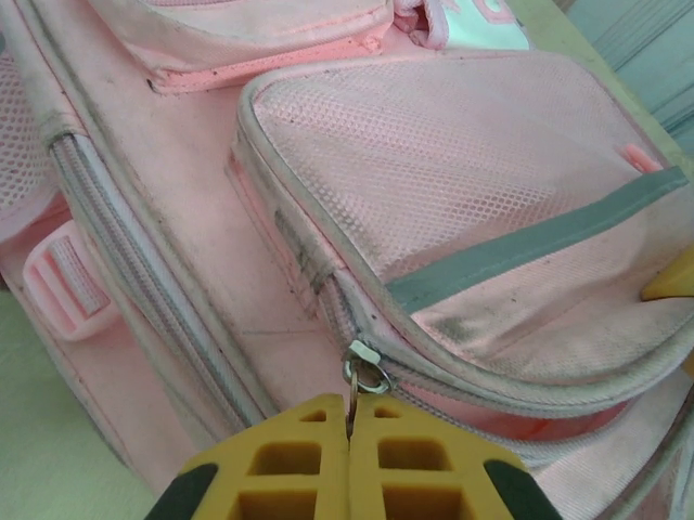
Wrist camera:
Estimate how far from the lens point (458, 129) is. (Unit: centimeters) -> About 13.2 cm.
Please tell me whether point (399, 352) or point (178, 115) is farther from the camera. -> Point (178, 115).
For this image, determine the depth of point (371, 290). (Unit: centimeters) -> About 8.4 cm.
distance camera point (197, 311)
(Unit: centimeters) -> About 9.4 cm.
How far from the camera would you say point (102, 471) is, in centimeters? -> About 17.3 cm.
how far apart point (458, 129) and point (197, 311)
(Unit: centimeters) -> About 9.4 cm.
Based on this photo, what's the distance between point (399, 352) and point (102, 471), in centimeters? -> About 16.0 cm.
